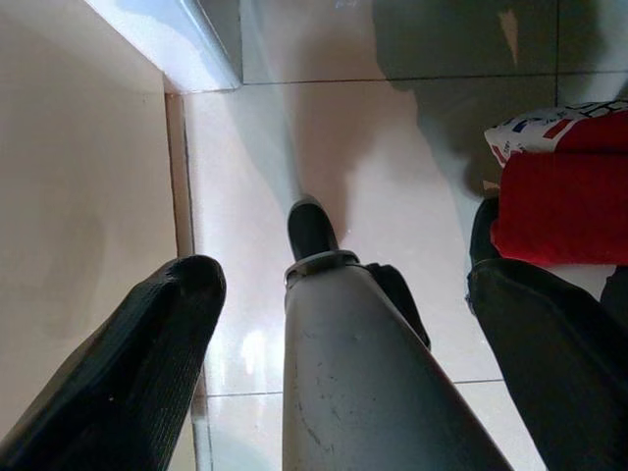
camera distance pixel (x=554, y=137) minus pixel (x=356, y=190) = -25 cm.
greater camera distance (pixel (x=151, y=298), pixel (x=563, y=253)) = Pixel (x=563, y=253).
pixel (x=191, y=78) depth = 51 cm.
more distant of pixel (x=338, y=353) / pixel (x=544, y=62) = Pixel (x=544, y=62).
